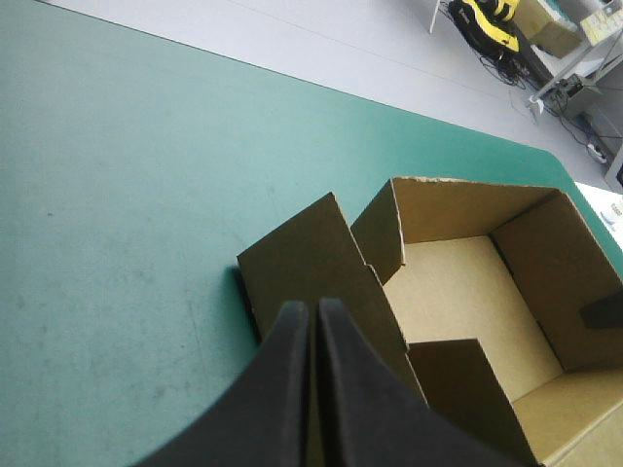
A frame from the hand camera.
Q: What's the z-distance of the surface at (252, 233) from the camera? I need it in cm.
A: 42.8 cm
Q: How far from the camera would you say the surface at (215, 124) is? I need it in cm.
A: 49.4 cm
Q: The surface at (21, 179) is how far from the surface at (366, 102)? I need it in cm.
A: 48.0 cm
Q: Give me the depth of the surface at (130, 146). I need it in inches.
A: 16.4 in
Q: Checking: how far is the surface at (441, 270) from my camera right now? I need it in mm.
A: 537 mm
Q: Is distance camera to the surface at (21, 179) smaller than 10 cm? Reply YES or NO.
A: NO
